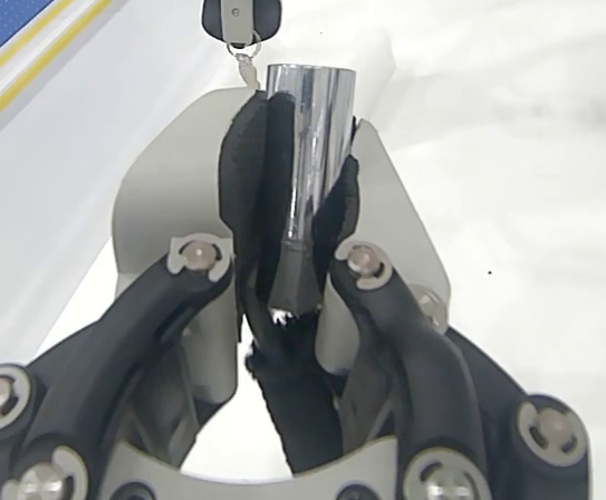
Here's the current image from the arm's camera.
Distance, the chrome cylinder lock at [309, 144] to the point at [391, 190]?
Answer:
2.0cm
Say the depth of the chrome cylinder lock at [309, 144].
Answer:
11.1cm
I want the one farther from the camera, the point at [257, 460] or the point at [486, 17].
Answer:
the point at [486, 17]
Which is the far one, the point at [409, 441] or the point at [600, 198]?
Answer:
the point at [600, 198]
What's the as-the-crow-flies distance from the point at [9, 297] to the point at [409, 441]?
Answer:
147.4cm
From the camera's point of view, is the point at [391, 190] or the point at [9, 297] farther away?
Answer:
the point at [9, 297]
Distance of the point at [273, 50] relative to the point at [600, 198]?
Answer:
38.0cm
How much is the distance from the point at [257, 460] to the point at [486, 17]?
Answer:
48.9cm
